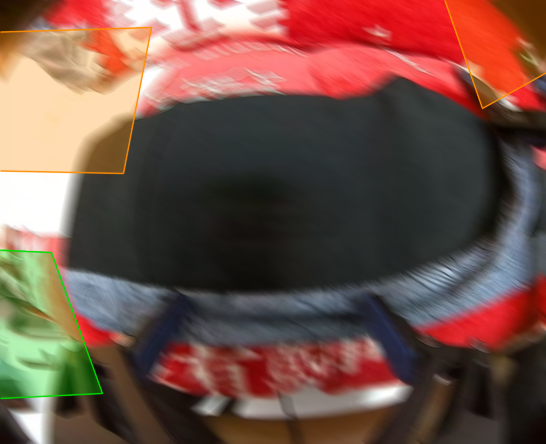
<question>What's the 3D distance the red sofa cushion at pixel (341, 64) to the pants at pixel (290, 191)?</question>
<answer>26.7 cm</answer>
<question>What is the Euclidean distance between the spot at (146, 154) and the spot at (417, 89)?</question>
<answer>23.6 cm</answer>
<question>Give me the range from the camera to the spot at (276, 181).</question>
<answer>12.1 cm</answer>
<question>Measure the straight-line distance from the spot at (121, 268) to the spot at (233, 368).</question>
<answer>10.6 cm</answer>
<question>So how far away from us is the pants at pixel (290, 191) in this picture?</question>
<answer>12.0 cm</answer>
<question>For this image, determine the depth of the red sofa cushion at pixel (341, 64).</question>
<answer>22.9 cm</answer>
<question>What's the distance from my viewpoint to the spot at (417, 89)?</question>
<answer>13.0 cm</answer>
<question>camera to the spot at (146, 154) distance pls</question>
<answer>11.7 cm</answer>
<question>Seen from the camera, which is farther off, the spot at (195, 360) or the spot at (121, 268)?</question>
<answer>the spot at (195, 360)</answer>
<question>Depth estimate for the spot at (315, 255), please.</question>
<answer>11.4 cm</answer>
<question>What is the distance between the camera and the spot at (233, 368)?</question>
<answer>13.3 cm</answer>
